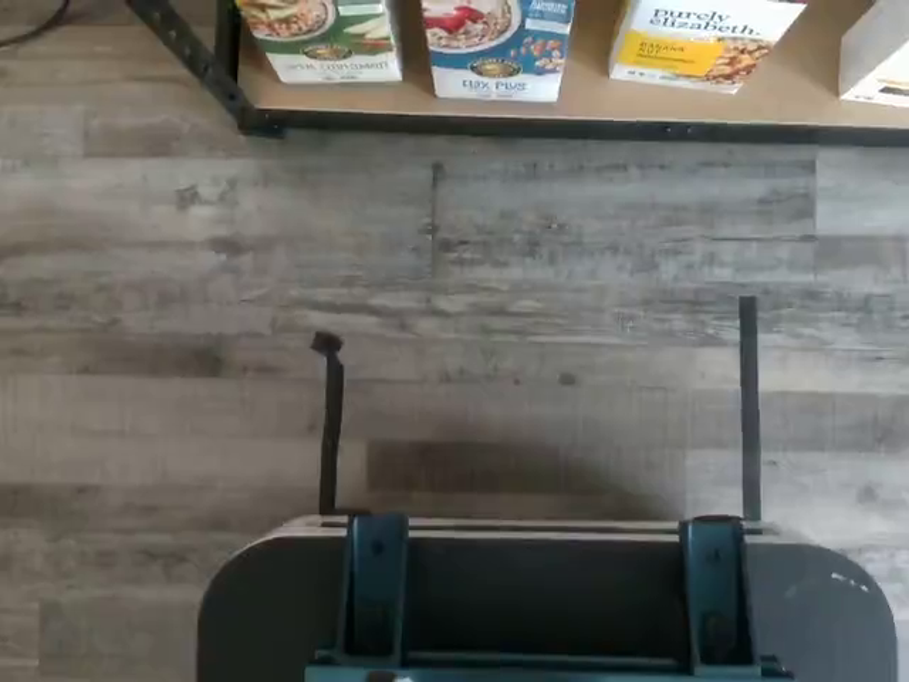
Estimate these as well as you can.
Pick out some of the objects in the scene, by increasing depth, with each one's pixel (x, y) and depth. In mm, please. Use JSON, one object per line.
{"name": "white yellow granola box", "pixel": [715, 46], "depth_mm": 768}
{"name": "blue cereal box", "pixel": [510, 50], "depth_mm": 769}
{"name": "white yellow granola box", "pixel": [304, 41], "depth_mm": 786}
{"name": "white box", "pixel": [875, 50], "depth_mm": 800}

